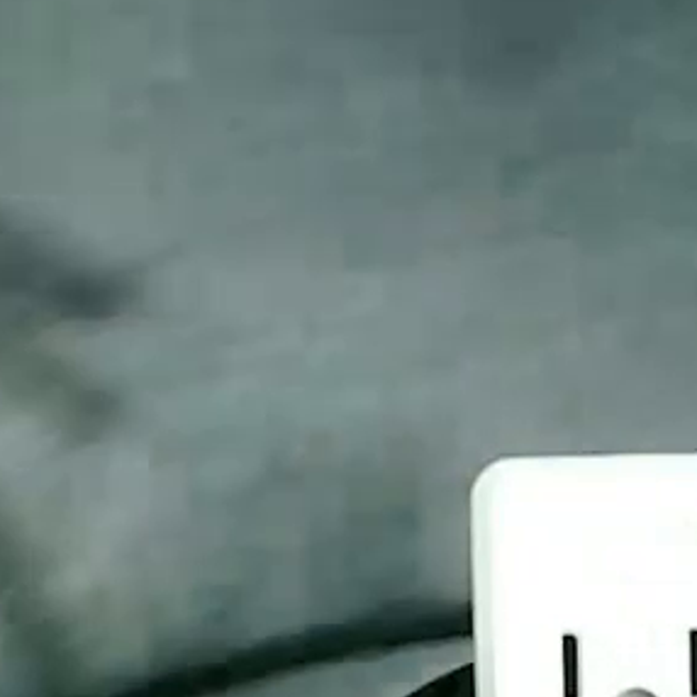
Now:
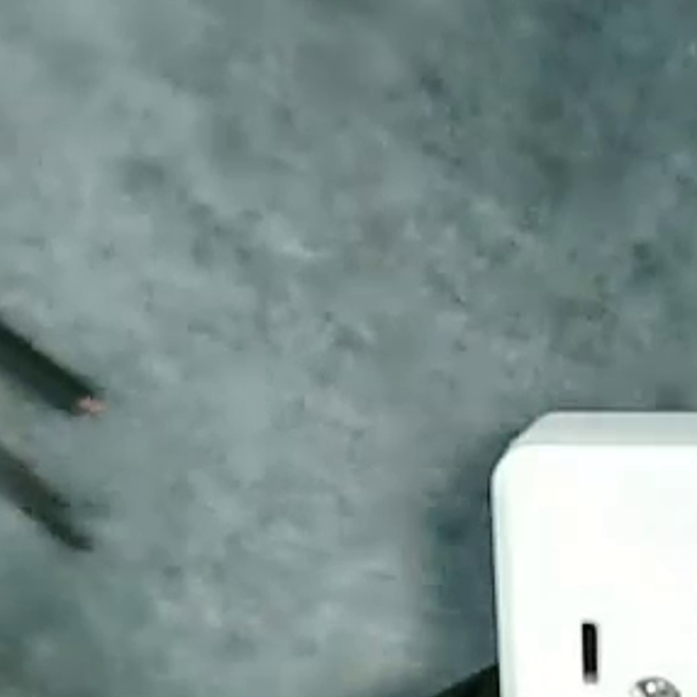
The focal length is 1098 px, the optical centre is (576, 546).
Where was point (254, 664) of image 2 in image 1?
[285, 483]
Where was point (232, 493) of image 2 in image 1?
[244, 354]
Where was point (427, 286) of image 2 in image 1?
[383, 163]
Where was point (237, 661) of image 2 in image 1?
[271, 484]
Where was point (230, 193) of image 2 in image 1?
[202, 108]
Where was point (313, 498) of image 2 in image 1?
[313, 347]
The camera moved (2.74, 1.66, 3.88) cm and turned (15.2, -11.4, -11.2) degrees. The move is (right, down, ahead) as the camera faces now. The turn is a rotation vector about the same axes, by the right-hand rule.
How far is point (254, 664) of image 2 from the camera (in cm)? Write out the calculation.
Match in image 1: (285, 483)
Lens distortion: small
Corrected for the turn = (285, 483) rotated by (-15.2, 11.4, 11.2) degrees = (496, 740)
Disparity in x = 496 − 254 = 242 px
Pixels from centre = 496 − 576 = -80 px
Depth = (focal length × move right − pixels from centre × move ahead) / disparity = (1098 × 2.74 − (-80) × 3.88) / 242 = (3008.52 − (-310.4)) / 242 = 3318.92 / 242 = 13.7 cm
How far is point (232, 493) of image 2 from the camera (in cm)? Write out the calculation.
Match in image 1: (244, 354)
Lens distortion: small
Corrected for the turn = (244, 354) rotated by (-15.2, 11.4, 11.2) degrees = (488, 611)
Disparity in x = 488 − 232 = 256 px
Pixels from centre = 488 − 576 = -88 px
Depth = (focal length × move right − pixels from centre × move ahead) / disparity = (1098 × 2.74 − (-88) × 3.88) / 256 = (3008.52 − (-341.44)) / 256 = 3349.96 / 256 = 13.1 cm
